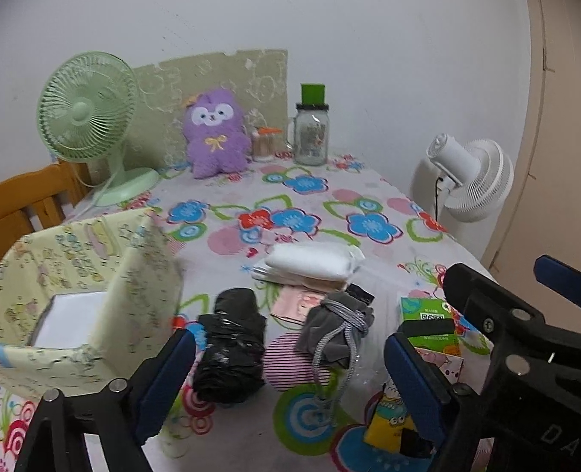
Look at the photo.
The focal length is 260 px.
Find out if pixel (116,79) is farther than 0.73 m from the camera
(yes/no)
no

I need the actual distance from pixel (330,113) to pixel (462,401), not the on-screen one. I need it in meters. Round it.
My estimate is 0.72 m.

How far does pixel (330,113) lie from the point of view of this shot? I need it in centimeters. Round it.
66 cm, roughly.

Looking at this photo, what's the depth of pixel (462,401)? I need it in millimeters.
About 56 mm.

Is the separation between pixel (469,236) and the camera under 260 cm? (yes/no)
yes

